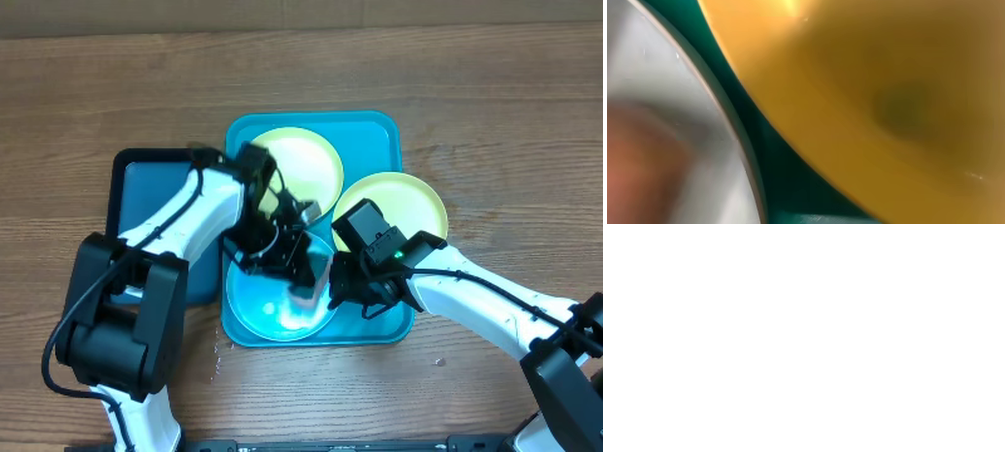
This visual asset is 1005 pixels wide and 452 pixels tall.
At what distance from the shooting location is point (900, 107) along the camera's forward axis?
89 mm

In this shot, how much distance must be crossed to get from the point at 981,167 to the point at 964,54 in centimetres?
3.0

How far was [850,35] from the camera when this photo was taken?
8.8 centimetres

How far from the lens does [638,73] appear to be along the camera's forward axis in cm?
10.4

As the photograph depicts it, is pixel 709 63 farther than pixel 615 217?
No

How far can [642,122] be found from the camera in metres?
0.110

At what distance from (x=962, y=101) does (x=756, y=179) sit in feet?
0.209

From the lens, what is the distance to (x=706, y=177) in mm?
109

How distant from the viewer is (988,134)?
8.6 centimetres

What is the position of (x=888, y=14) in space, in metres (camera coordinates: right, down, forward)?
(0.020, -0.025, 0.084)

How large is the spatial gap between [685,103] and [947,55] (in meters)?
0.079

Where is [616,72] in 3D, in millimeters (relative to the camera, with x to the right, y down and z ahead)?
(-68, -14, 106)

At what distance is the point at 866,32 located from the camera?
0.087m

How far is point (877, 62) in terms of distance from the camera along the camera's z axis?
0.088 m

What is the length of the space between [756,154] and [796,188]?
1.8cm

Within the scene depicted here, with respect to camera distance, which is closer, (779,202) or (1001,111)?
(1001,111)

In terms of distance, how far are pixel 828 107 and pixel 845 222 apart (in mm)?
39

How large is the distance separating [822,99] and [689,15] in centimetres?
5.0

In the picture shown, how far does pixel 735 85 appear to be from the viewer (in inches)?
3.87

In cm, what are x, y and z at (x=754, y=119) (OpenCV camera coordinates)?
(-1.7, 0.3, 10.0)

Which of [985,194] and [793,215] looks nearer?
[985,194]
